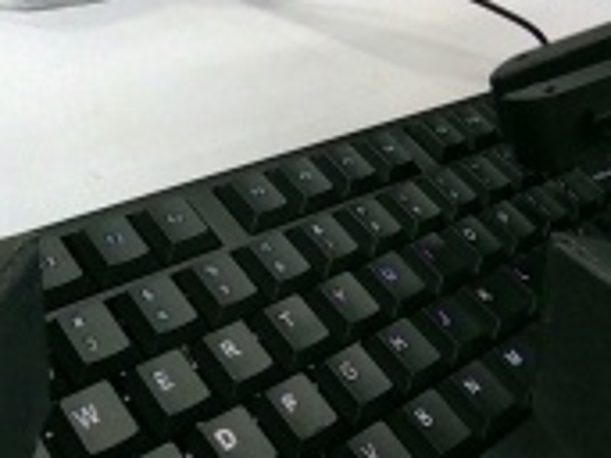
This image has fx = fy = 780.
please estimate depth for the black keyboard at pixel <280, 338> -> About 19.0 cm.
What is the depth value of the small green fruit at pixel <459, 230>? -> Small green fruit not visible.
i need the depth for the spot at <298, 48> -> About 33.4 cm.
